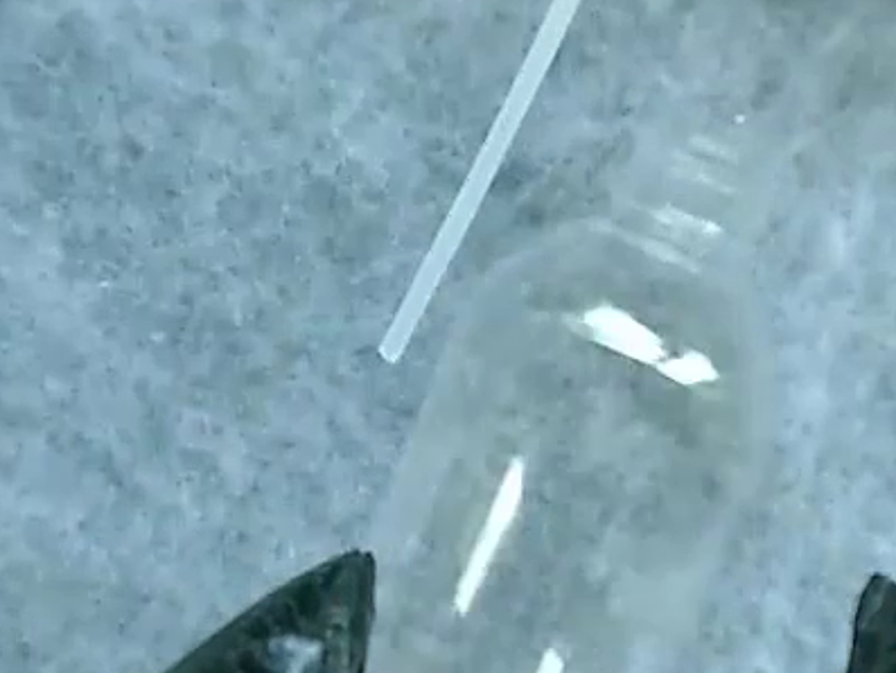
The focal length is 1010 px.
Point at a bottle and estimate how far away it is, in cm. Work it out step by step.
Location: (576, 473)
Edges: (376, 519), (674, 638)
Size in the image = sqrt((674 - 376)^2 + (638 - 519)^2) = 321 px
Real size: about 4.8 cm
Depth = focal length * real size / size in the image = 1010 * 4.8 / 321 = 15.1 cm
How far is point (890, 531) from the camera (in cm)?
14.6
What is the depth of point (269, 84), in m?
0.146
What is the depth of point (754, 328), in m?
0.143
